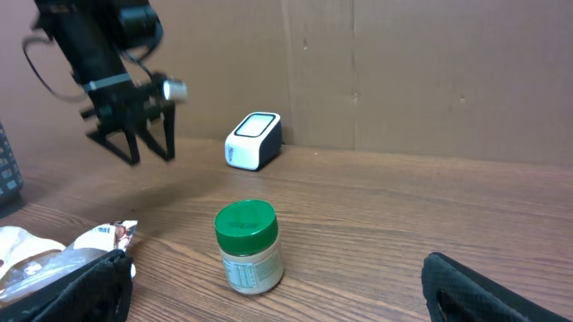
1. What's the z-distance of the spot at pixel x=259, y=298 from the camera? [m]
~0.314 m
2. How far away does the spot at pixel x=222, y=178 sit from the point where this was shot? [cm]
~58.8 cm
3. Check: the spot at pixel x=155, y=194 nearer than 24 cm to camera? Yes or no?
no
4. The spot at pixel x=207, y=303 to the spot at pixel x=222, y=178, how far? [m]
~0.301 m
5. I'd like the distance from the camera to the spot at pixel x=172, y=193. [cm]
~55.0 cm
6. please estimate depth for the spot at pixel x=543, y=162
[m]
~0.504 m
